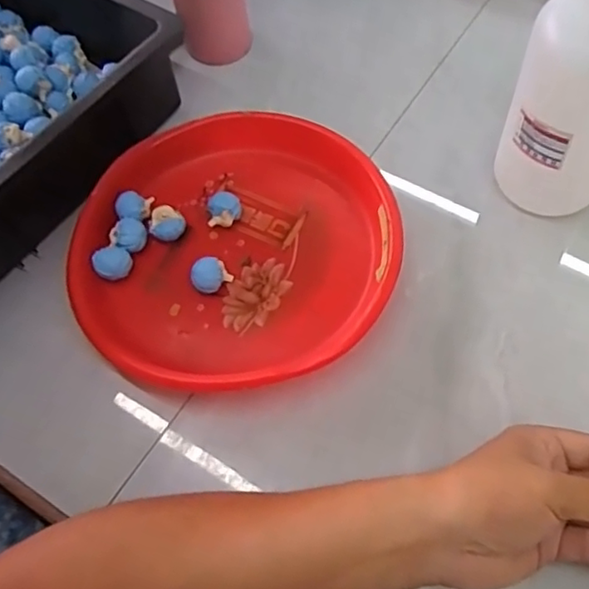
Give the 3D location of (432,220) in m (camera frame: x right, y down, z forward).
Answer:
(0.116, -0.062, 0.489)

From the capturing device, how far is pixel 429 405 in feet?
1.412

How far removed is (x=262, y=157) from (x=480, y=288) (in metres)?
0.223

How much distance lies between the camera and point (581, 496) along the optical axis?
326 mm

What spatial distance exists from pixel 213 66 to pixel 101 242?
22.3 cm

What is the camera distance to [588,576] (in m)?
0.370

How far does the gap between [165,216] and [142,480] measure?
198mm

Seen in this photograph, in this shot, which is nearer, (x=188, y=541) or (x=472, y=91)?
(x=188, y=541)

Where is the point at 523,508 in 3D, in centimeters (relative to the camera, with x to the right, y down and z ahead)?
(12.4, 11.5, 32.0)

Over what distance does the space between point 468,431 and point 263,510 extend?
0.513 feet

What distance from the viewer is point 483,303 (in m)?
0.461

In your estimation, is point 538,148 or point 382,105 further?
point 382,105

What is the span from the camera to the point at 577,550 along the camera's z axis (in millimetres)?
347

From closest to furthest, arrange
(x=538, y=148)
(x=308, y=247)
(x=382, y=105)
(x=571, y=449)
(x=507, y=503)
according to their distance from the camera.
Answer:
(x=507, y=503) < (x=571, y=449) < (x=538, y=148) < (x=308, y=247) < (x=382, y=105)

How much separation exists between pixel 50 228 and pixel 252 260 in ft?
0.569

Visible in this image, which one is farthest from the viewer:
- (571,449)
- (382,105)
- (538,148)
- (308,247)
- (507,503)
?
(382,105)

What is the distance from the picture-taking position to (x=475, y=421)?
42.1 cm

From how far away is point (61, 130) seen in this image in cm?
46.0

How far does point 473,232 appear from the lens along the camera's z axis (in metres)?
0.483

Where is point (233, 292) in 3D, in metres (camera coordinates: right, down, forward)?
(-0.047, -0.003, 0.482)

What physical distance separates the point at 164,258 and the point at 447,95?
315 mm

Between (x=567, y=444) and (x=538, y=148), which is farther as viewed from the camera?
(x=538, y=148)

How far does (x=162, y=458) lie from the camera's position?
1.431 ft
